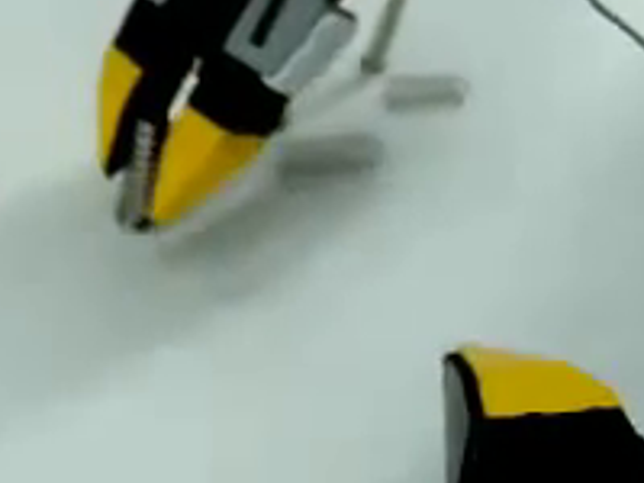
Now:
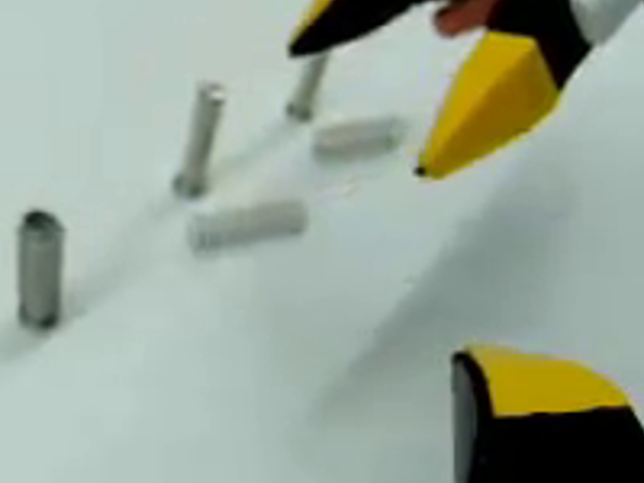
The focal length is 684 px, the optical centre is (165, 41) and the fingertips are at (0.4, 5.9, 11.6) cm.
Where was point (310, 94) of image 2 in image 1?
[384, 44]
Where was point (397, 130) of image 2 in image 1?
[461, 85]
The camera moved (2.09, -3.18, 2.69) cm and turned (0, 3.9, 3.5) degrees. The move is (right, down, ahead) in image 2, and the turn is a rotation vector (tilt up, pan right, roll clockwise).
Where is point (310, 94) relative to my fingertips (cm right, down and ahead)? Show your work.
Match in image 1: (384, 44)
Lens distortion: small
Corrected for the turn = (384, 44) rotated by (0, -3.9, -3.5) degrees = (333, 32)
Disparity in y = 32 - 94 = -62 px
Pixels from centre = 32 - 41 = -9 px
Depth = (focal length · move down - pixels from centre · move ahead) / disparity = (684 · (-3.18) - (-9) · 2.69) / (-62) = (-2175.12 - (-24.21)) / (-62) = -2150.91 / (-62) = 34.7 cm
Right of the camera ≈ 7.5 cm
Down from the camera ≈ 2.8 cm
Offset = (right, down, depth) - fingertips = (7.5, 2.8, 34.7) - (0.4, 5.9, 11.6) = (7.1, -3.1, 23.1) cm
Between the fingers? no
